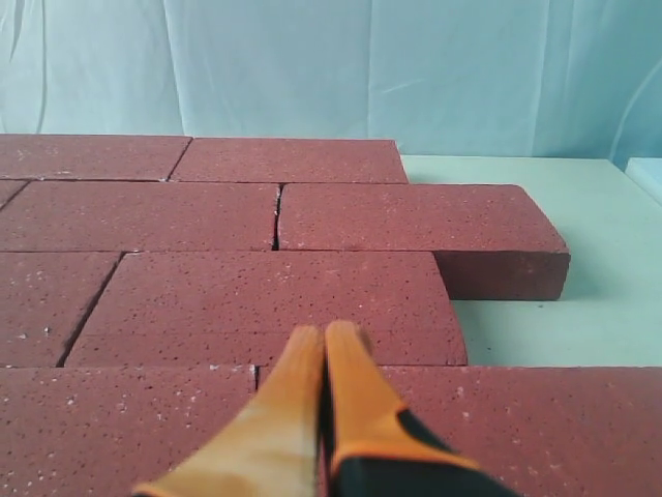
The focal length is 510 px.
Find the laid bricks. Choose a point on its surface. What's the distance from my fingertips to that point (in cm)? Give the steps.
Where the fingertips would meet: pixel (327, 362), depth ≈ 12.0 cm
Laid bricks: pixel (270, 295), depth ≈ 34.7 cm
Ahead = object depth - fingertip depth = 34.7 - 12.0 = 22.7 cm
Right of the fingertips ≈ -4.0 cm
Down from the fingertips ≈ 1.5 cm
Distance = sqrt(ahead^2 + right^2 + down^2) = sqrt(22.7^2 + (-4.0)^2 + 1.5^2) = 23.1 cm
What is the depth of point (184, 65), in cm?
66.8
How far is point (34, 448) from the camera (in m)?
0.246
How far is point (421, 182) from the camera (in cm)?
62.0
